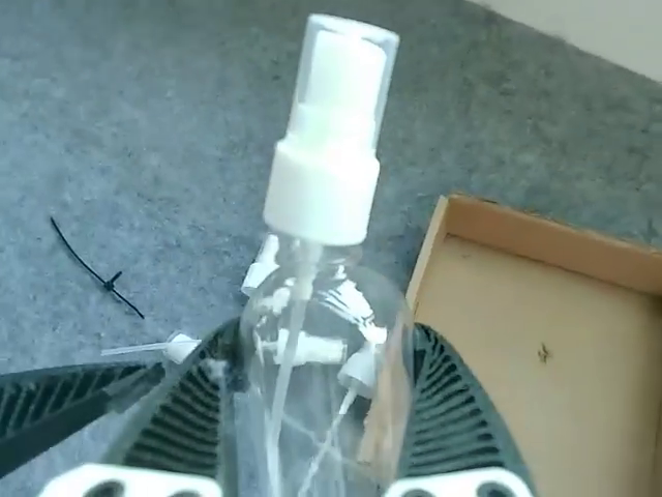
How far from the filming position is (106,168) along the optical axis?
34.0cm

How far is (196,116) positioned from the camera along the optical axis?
0.36 meters

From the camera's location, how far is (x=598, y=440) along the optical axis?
0.816ft

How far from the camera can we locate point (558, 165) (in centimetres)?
32.4

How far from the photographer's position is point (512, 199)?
1.031 feet

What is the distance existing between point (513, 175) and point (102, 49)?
1.136 feet

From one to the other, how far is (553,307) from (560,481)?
3.74 inches

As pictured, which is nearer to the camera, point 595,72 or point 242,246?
point 242,246

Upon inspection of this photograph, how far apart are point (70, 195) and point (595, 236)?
0.34m

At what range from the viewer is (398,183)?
1.060 feet

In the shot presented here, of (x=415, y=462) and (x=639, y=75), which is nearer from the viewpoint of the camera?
(x=415, y=462)

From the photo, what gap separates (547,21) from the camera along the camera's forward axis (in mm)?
369

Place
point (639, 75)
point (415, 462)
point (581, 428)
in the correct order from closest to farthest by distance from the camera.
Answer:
point (415, 462)
point (581, 428)
point (639, 75)

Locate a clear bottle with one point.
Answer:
[311,347]

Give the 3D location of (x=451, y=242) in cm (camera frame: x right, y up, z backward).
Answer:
(7.0, 0.4, -30.0)

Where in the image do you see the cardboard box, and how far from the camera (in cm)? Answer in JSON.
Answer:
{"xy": [538, 312], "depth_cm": 28.0}

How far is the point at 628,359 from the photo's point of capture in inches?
10.45

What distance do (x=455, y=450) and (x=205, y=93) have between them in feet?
1.14

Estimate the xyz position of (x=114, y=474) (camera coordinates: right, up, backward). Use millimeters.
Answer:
(-35, -34, -71)
